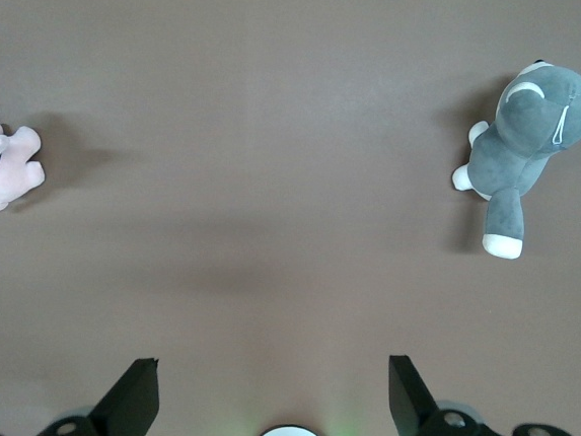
Report the point-to-point distance between pixel column 339, row 39 and pixel column 179, row 430. (in centimetres)
Answer: 73.6
Where along the depth axis is pixel column 357, row 379, counting from the camera, in centimetres?
Answer: 70.0
Say the depth of pixel column 225, row 316. (in centimetres)
Answer: 68.4
Depth difference? pixel column 179, row 430 vs. pixel column 339, row 39. (in centimetres)
Answer: 12.2
how far away is pixel column 224, row 219 from the camera in this shot
(in centimetres)
Answer: 65.5
Okay, pixel column 464, row 418 versus pixel column 271, row 177: which one's closer to the camera?
Answer: pixel column 464, row 418
What is the true 3D distance from pixel column 225, row 316 to pixel column 464, row 418, in centimetres?
Answer: 61.5
